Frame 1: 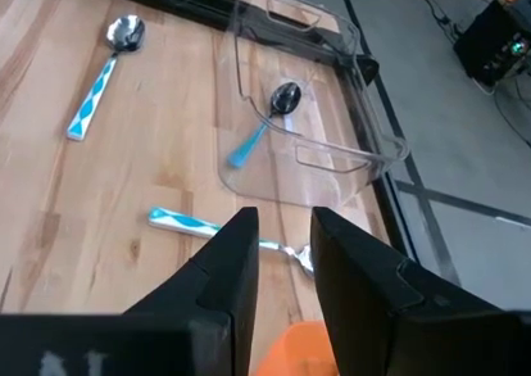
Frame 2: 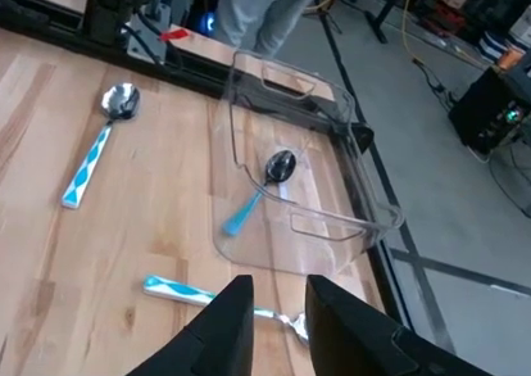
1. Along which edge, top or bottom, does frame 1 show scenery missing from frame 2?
Bottom
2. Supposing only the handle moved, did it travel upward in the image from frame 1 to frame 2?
No
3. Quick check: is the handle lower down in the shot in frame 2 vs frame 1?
Yes
